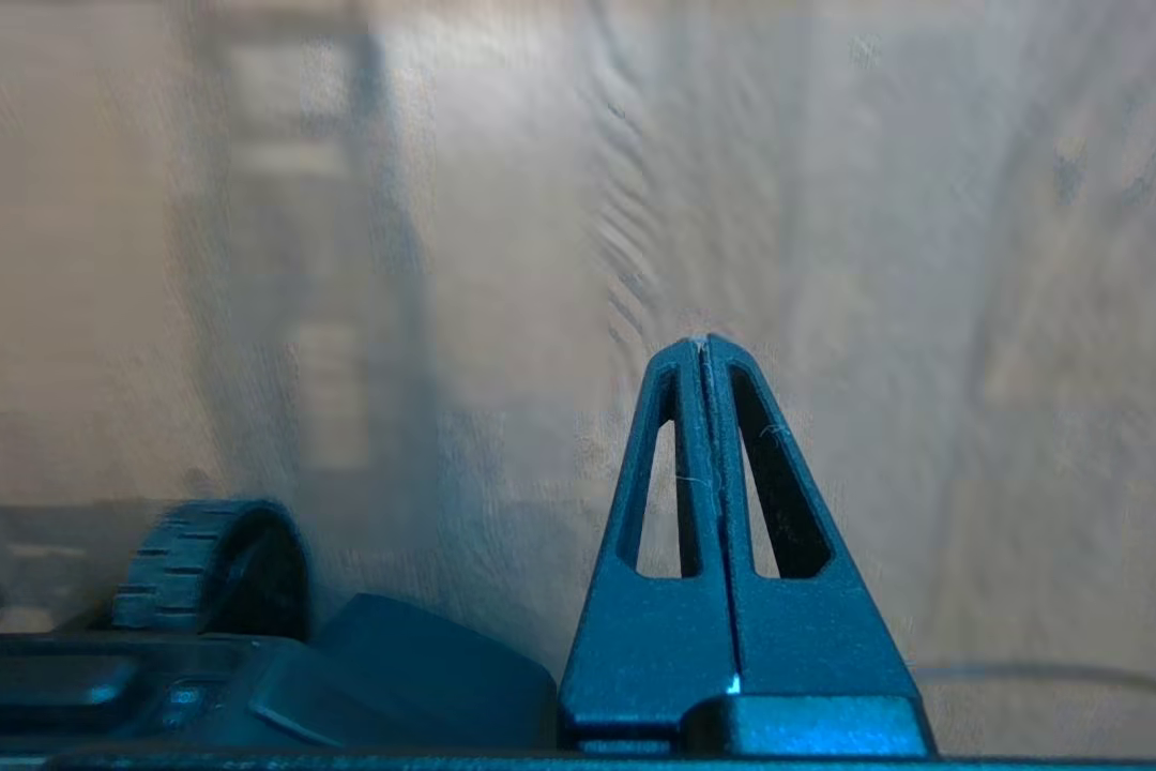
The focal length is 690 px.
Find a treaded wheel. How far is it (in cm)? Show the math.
Pixel: (216, 579)
Opposite edges: (133, 561), (306, 571)
Size in pixels = sqrt((306 - 133)^2 + (571 - 561)^2) = 173 px
Physical size: about 11.9 cm
Depth = focal length * physical size / size in pixels = 690 * 11.9 / 173 = 47.5 cm
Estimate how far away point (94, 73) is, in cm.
42.3
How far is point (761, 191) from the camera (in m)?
0.434
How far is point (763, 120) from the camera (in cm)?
41.7
